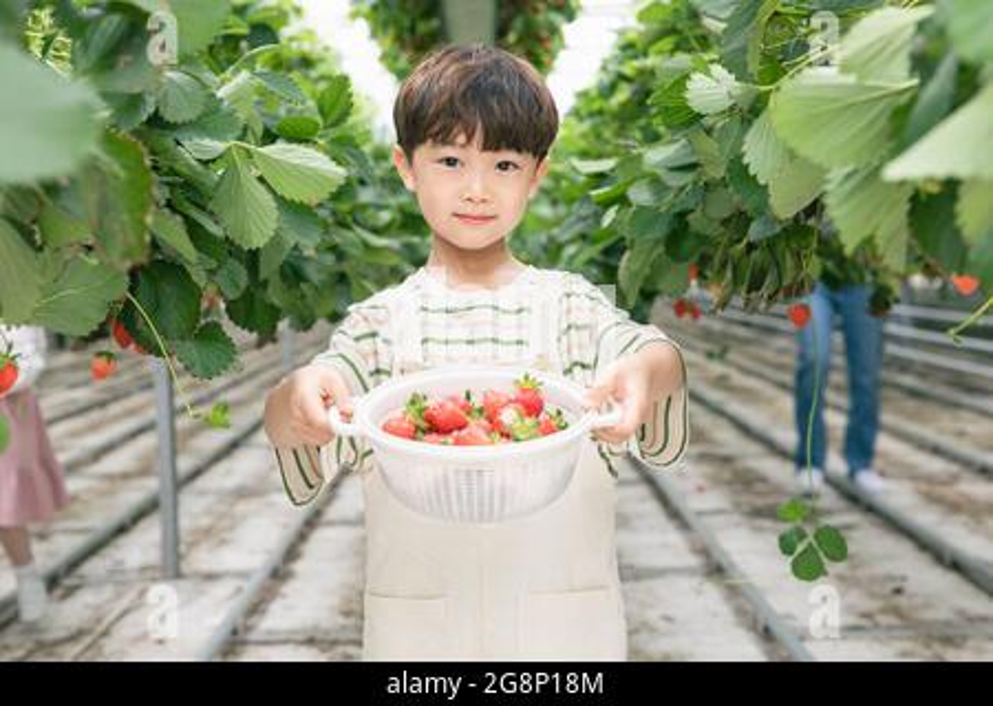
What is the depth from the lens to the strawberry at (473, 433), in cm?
96.3
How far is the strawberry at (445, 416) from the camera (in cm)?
101.5
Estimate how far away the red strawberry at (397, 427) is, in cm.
100.6
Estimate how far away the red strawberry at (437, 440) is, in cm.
99.6
